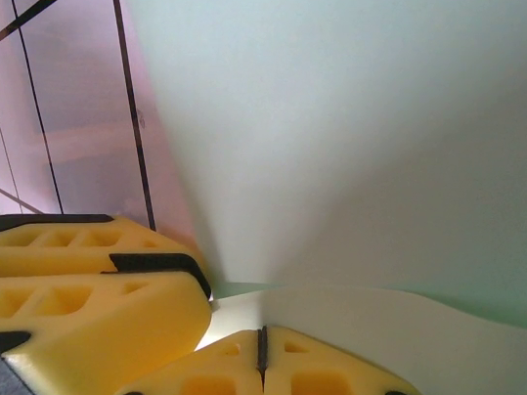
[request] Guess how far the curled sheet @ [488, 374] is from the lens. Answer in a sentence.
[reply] The depth is 5.8 centimeters.
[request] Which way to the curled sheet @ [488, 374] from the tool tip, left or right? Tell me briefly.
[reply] My answer: right.
